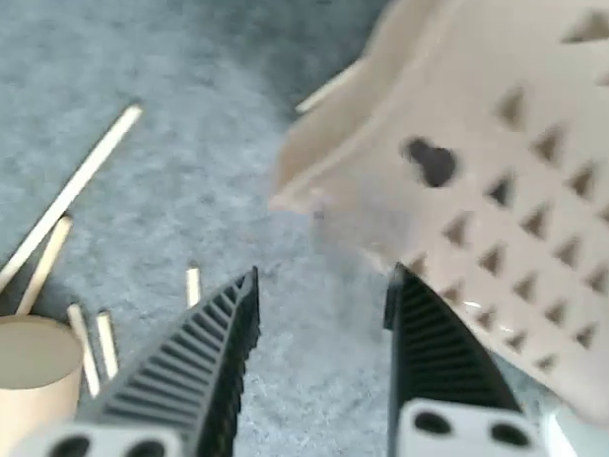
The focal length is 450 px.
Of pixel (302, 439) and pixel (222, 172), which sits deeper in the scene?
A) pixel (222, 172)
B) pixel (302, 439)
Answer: B
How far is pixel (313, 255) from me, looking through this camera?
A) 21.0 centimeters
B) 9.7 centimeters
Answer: A
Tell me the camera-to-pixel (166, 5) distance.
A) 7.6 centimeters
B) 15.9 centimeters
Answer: B
